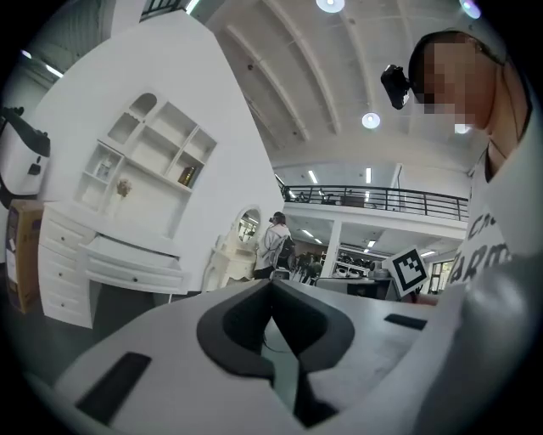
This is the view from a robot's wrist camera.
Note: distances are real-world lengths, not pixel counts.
line length the spot at x=222, y=229 to the spot at x=237, y=220:
28 centimetres
the spot at x=222, y=229 distance from viewpoint:
180 centimetres
the spot at x=277, y=189 to the spot at x=335, y=189 dist:
343 centimetres
deeper object, the spot at x=316, y=220 vs the spot at x=288, y=189:
the spot at x=288, y=189
